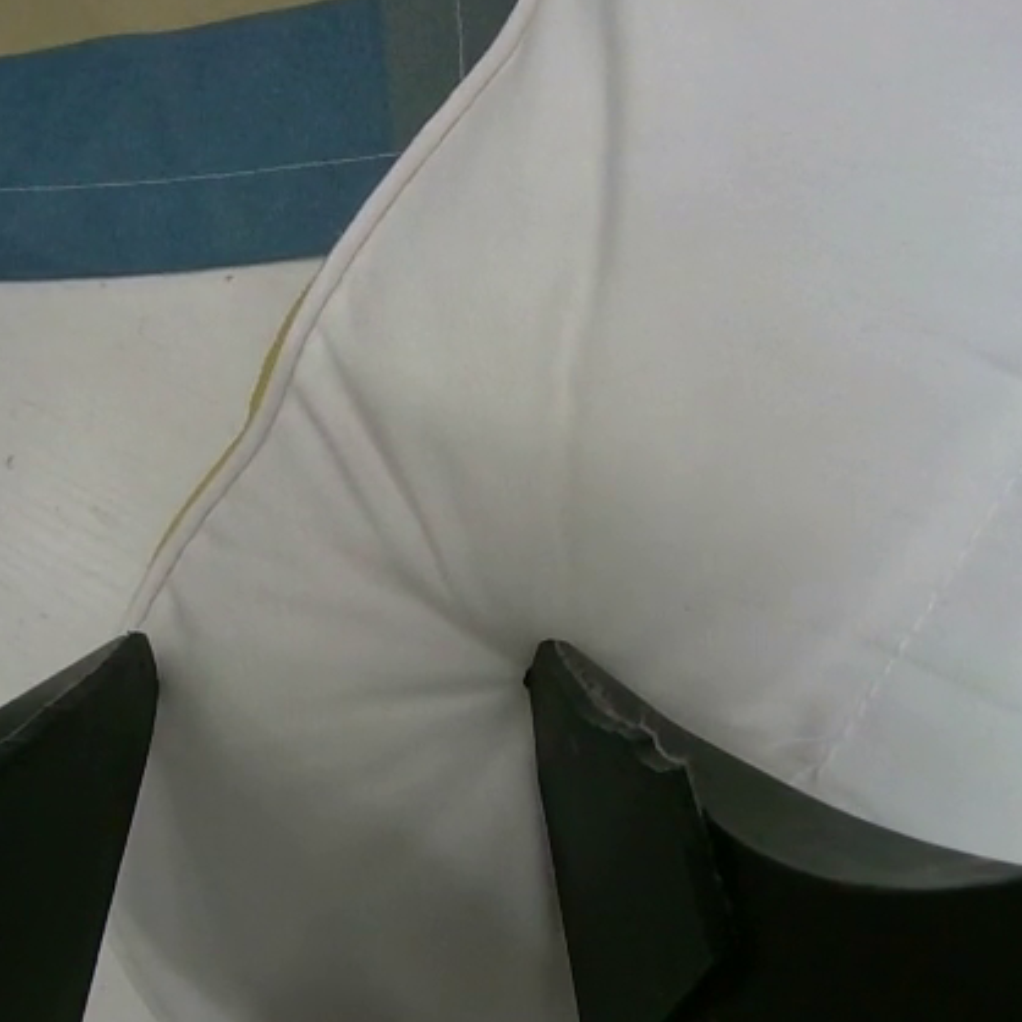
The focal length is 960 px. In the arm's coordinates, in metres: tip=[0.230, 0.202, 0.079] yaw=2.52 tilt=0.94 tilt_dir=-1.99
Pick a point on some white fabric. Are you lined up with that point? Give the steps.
White fabric: pixel (727, 360)
Spot straight below the gripper: (356, 660)
Gap right in the picture ≈ 0.059 m
Gap up in the picture ≈ 0.051 m
Picture right, in the arm's axes = (cos(yaw), sin(yaw)) = (cos(2.52), sin(2.52)) = (-0.813, 0.582)
Picture up, in the arm's axes = (-sin(yaw), cos(yaw)) = (-0.582, -0.813)
Move = gap right × picture right + gap up × picture up = 0.059 × (-0.813, 0.582) + 0.051 × (-0.582, -0.813) = (-0.078, -0.007) m
Target = tip + move = (0.230, 0.202) + (-0.078, -0.007) = (0.152, 0.195) m
Distance to move = √((-0.078)² + (-0.007)²) = 0.078 m
Lined up (within 0.02 m)? 0.078 ≥ 0.02, so no
